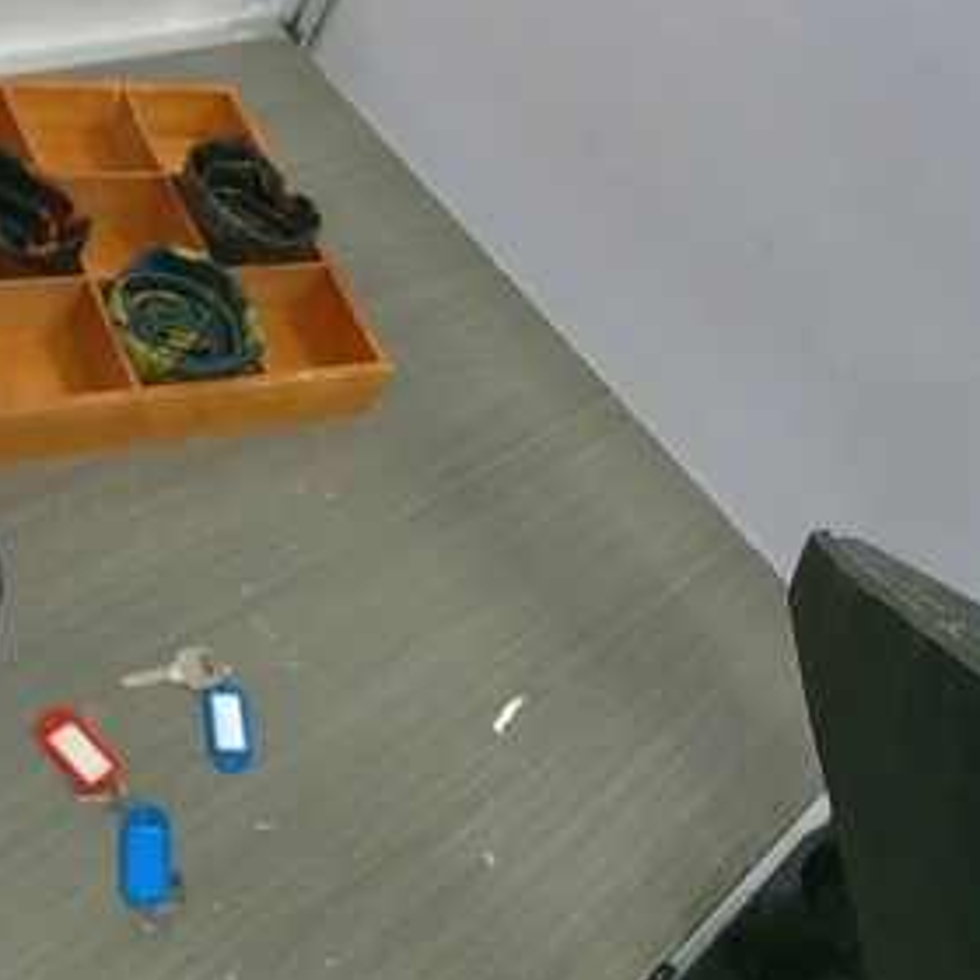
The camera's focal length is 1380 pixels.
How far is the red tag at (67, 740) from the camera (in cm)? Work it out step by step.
Actual size ≈ 5.1 cm
Edge pixels: (43, 712), (112, 791)
Apparent size = √((112 − 43)² + (791 − 712)²) = 105 px
Distance = focal length × actual size / apparent size = 1380 × 5.1 / 105 = 67.0 cm
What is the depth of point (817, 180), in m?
0.93
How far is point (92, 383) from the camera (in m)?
0.79
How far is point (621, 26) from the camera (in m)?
0.99
